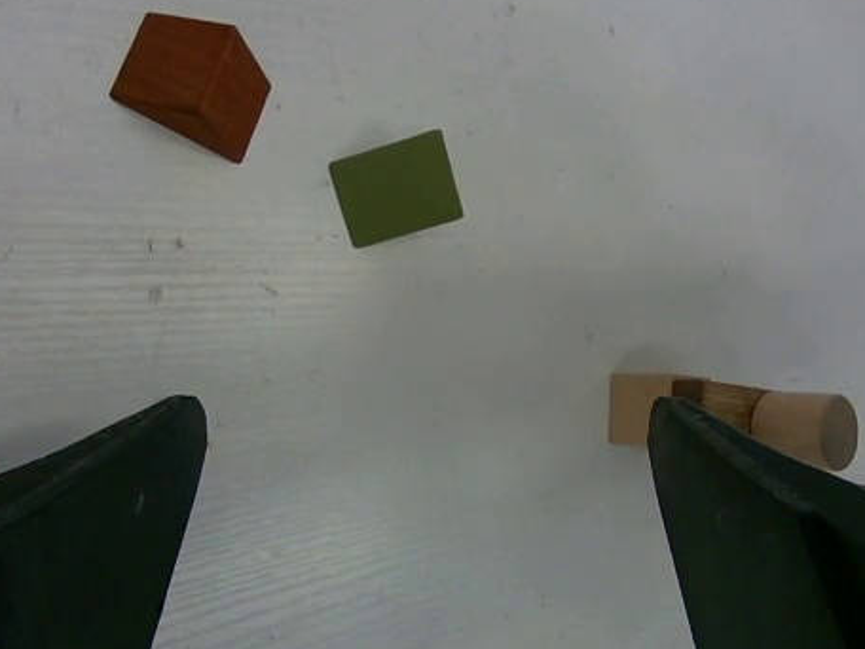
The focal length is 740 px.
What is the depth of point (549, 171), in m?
0.299
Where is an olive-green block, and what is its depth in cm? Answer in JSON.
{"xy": [395, 188], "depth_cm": 23.8}
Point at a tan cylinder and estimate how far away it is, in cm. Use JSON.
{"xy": [809, 426], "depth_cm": 28.3}
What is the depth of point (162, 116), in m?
0.204
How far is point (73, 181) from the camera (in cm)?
19.5
